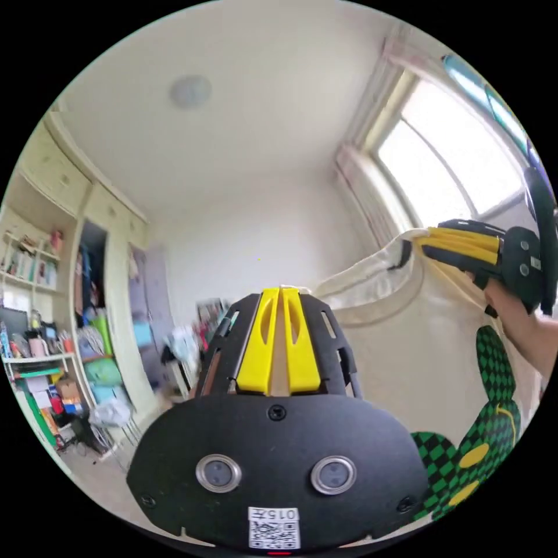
viewer distance to pixel <236, 210>: 2.34 m.
d_depth(pixel <228, 242>, pixel <330, 417>): 2.19 m.
depth reading for pixel <279, 195>: 2.42 m.
